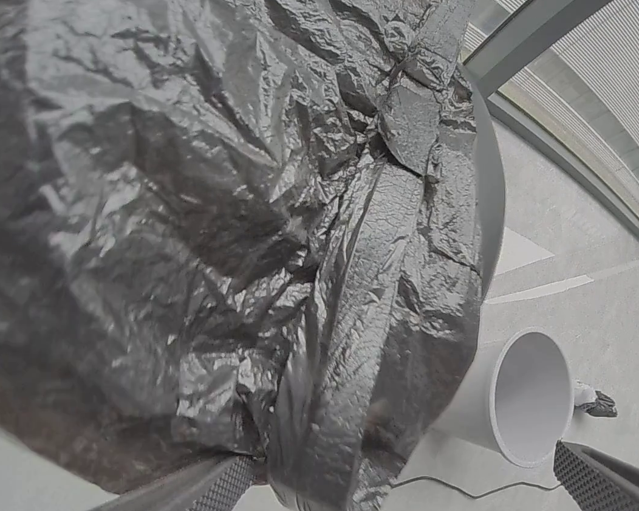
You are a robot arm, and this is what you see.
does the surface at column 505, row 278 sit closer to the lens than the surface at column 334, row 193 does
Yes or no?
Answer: no
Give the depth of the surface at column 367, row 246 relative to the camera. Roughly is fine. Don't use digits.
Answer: eleven centimetres
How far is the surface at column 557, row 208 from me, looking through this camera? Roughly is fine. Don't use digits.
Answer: ninety-four centimetres
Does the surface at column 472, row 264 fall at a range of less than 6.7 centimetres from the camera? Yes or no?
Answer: no
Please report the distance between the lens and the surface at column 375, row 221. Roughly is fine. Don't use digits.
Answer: eleven centimetres
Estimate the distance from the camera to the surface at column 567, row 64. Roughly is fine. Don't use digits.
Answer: seventy-six centimetres
